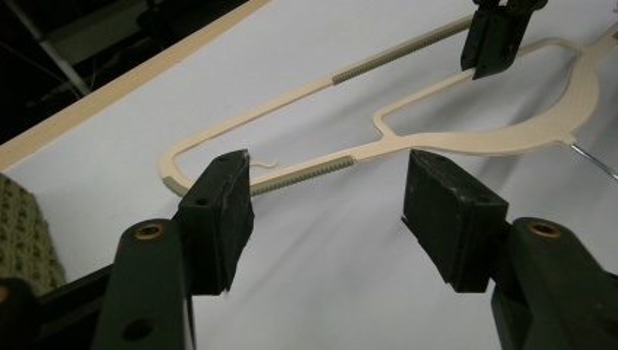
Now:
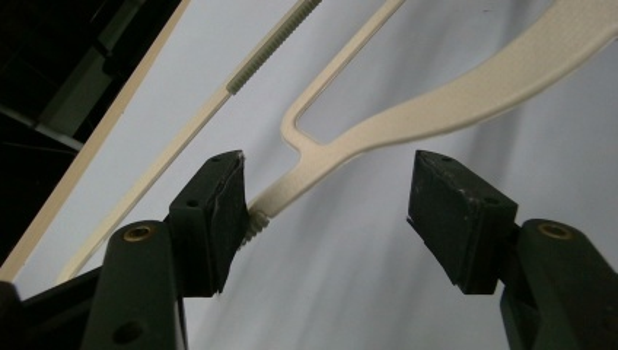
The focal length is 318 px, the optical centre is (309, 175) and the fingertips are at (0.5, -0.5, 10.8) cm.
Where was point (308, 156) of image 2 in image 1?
[386, 139]
